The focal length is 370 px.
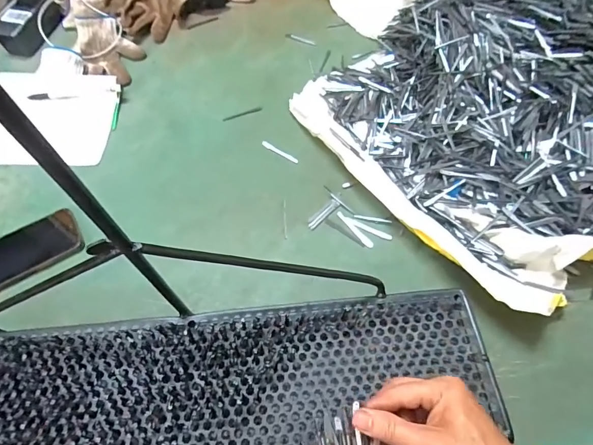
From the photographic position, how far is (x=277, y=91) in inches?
26.61

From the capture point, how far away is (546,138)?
1.782 feet

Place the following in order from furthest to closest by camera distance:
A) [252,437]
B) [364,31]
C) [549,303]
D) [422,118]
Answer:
[364,31] → [422,118] → [549,303] → [252,437]

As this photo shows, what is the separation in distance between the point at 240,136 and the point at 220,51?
23.6 cm

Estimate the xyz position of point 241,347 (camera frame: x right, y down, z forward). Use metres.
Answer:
(-0.056, 0.127, 0.382)

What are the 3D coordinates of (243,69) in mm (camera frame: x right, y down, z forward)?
(-100, -291, 713)

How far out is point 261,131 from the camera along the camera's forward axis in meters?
0.622

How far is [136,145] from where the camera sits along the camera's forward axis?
0.605m

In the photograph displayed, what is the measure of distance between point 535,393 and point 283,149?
1.498 ft

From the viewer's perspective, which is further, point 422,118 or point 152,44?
point 152,44

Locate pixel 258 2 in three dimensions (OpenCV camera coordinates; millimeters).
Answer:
(-80, -465, 793)

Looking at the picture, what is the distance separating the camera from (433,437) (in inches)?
10.67

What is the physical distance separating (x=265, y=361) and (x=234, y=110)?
1.459 ft

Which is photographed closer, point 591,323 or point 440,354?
point 440,354

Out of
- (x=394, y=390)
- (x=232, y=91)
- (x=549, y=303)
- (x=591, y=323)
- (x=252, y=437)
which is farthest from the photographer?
(x=232, y=91)

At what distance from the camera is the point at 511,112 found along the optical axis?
57.0 cm

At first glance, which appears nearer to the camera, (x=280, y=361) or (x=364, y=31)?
(x=280, y=361)

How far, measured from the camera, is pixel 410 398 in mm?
297

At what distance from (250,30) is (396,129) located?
15.75 inches

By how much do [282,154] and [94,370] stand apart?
0.380m

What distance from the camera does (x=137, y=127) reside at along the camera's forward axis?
0.630 meters

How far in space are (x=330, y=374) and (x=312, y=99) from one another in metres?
0.436

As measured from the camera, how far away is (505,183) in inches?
20.40
